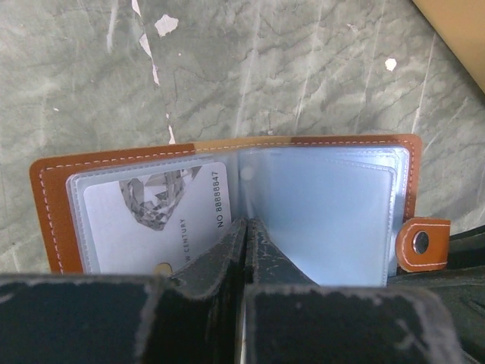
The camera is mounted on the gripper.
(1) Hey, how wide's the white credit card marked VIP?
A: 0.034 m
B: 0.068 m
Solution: A: 0.034 m
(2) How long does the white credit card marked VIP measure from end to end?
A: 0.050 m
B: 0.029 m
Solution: A: 0.050 m
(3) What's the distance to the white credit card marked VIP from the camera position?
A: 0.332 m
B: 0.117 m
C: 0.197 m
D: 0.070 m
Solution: B: 0.117 m
